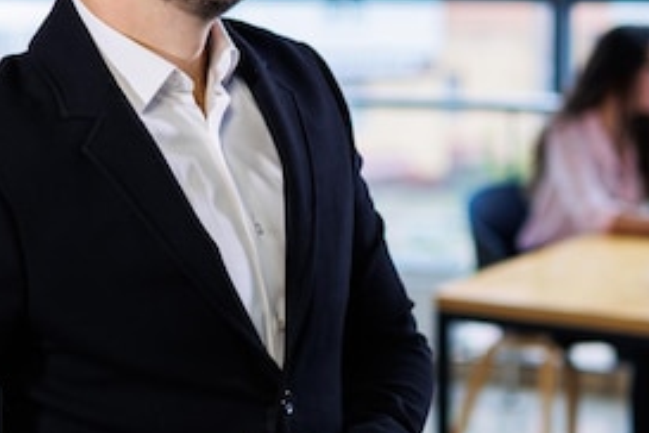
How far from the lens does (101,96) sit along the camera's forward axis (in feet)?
5.30

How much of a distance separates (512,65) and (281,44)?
13.8ft

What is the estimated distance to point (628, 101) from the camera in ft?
16.1

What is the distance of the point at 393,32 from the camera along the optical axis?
619 cm

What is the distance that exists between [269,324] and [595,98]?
3.37m

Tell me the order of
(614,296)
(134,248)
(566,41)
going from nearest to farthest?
1. (134,248)
2. (614,296)
3. (566,41)

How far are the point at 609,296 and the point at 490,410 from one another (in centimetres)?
183

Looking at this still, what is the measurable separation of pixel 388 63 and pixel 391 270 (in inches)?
170

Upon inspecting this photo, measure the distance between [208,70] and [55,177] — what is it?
22 centimetres

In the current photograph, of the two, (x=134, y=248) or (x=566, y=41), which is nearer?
(x=134, y=248)

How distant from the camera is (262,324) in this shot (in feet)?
5.45

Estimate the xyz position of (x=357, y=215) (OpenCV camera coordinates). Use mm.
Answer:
(32, -1, 1859)

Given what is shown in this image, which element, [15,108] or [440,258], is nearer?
[15,108]

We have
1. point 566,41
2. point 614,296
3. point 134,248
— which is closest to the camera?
point 134,248

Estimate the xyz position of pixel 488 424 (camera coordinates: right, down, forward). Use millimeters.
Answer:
(462, 585, 5518)

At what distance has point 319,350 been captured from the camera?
5.59 ft

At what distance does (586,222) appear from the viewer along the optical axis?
4.75m

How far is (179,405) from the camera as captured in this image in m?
1.60

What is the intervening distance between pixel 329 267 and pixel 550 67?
430 cm

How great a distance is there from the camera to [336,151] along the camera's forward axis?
70.6 inches

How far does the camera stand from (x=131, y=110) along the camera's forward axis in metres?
1.62

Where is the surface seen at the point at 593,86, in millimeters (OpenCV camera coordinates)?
(684, -330, 4947)
